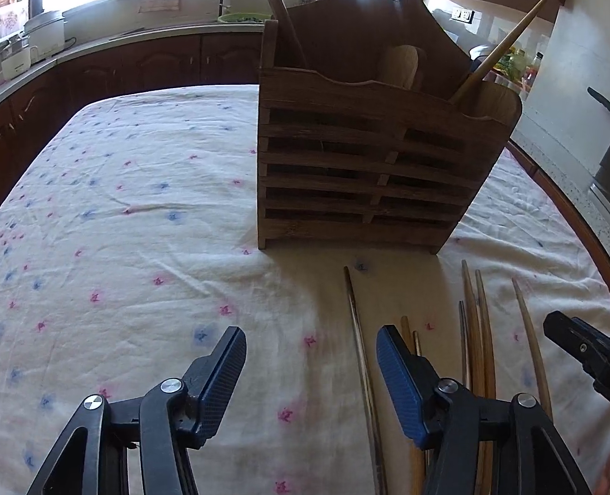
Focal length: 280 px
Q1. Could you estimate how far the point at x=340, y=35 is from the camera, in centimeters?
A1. ~13.6 cm.

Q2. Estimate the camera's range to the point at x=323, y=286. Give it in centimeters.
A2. ~17.5 cm.

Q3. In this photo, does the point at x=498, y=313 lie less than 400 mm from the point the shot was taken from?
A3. Yes.

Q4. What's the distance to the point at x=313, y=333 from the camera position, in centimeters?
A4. ~15.2 cm.

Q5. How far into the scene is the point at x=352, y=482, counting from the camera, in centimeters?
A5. ~10.0 cm.

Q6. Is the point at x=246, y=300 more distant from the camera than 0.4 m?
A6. No.

